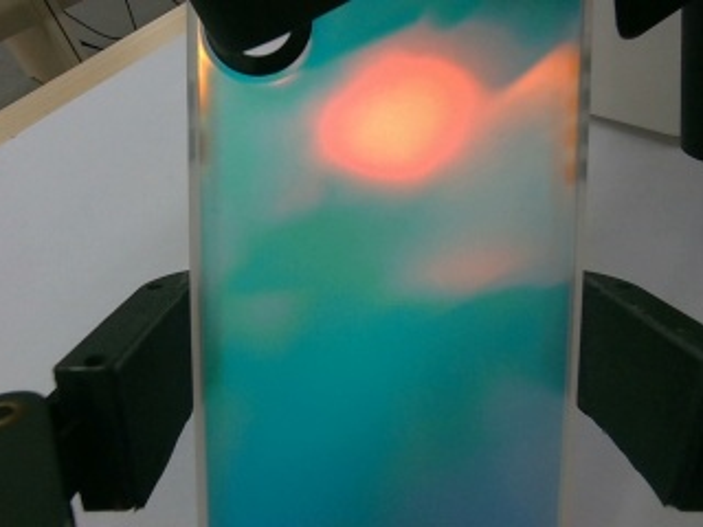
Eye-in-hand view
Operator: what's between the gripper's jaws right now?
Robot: a flat rectangular panel with clear edges and a blurry teal, blue and orange pattern.
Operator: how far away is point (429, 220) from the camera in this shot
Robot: Roughly 0.075 m from the viewpoint.
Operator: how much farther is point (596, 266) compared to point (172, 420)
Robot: 0.127 m.
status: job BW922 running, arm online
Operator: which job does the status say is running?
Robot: BW922
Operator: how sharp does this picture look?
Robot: it's fairly soft and low-res, with no really crisp detail.
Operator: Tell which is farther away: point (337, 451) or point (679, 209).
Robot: Point (679, 209) is farther.
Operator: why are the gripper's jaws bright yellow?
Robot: they aren't, they're black
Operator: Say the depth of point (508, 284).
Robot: It's 0.077 m away.
